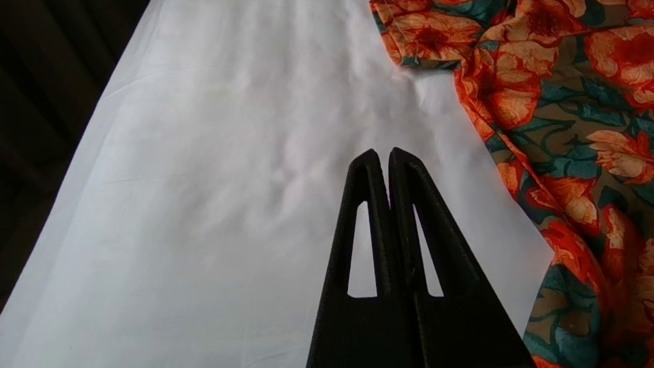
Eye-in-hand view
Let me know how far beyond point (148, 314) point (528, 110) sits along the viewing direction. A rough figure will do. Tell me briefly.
From the camera, point (528, 110) is more distant than point (148, 314) by 13 centimeters.
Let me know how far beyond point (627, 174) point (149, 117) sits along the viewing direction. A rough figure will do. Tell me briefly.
From the camera, point (149, 117) is more distant than point (627, 174) by 9 centimeters.
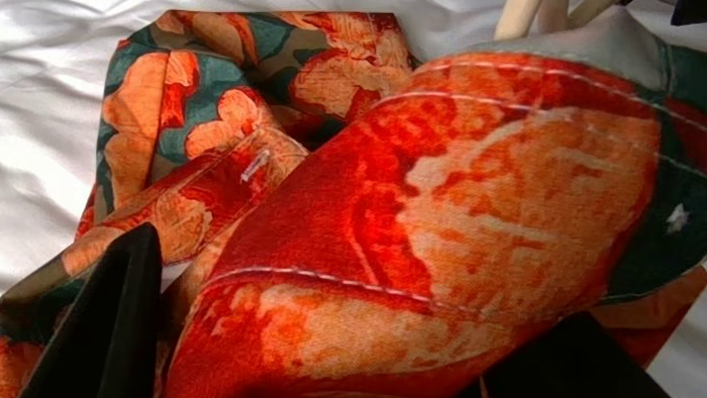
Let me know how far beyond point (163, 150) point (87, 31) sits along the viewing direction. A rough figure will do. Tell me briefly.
From the camera, point (87, 31) is more distant than point (163, 150) by 7 centimeters.
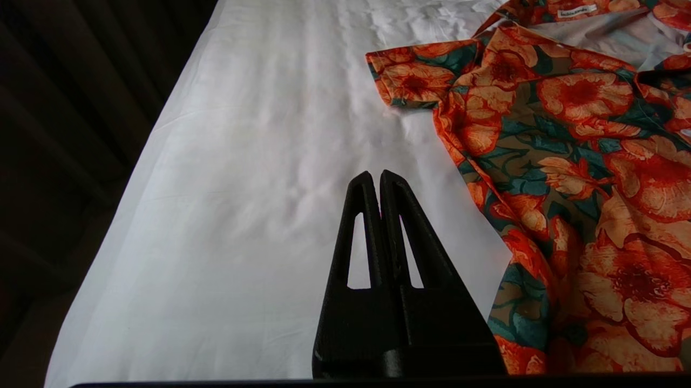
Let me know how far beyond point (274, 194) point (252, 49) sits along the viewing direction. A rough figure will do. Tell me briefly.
From the camera, point (252, 49) is more distant than point (274, 194) by 24 centimeters.
